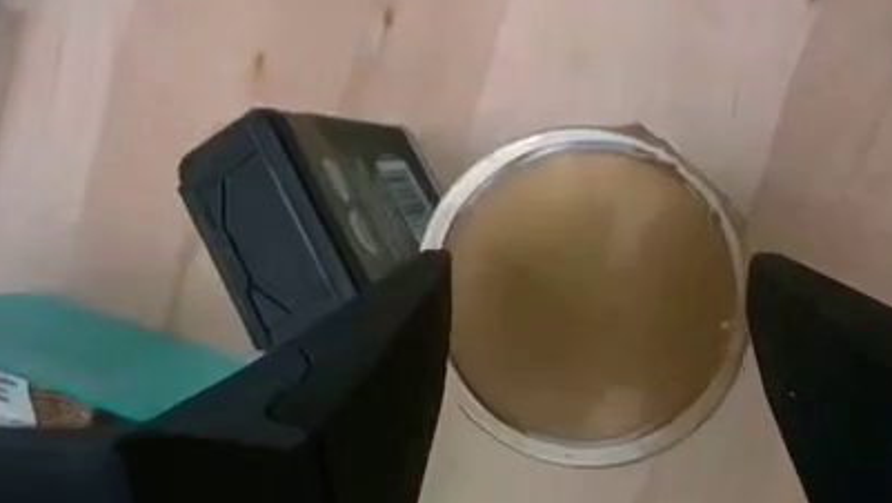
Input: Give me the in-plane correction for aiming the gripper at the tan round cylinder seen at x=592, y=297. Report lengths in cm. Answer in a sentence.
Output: Move 0.0 cm to the left and 0.6 cm down to align with the tan round cylinder seen at x=592, y=297.
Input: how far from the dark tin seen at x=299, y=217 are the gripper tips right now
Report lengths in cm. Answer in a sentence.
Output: The fingertips are 8.4 cm from the dark tin seen at x=299, y=217.
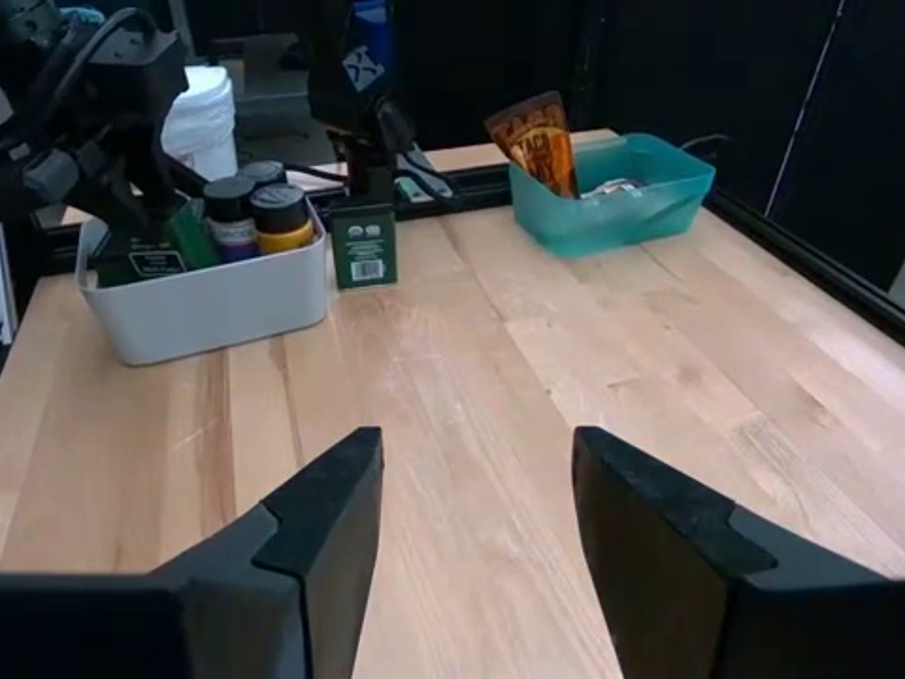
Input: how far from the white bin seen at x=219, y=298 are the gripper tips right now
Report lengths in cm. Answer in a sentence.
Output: The fingertips are 42.4 cm from the white bin seen at x=219, y=298.
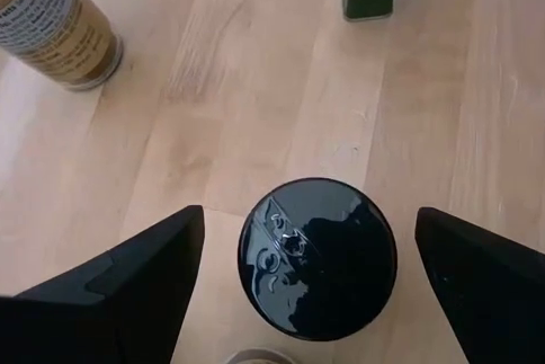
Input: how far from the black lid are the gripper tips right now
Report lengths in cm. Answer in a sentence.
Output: The fingertips are 1.2 cm from the black lid.
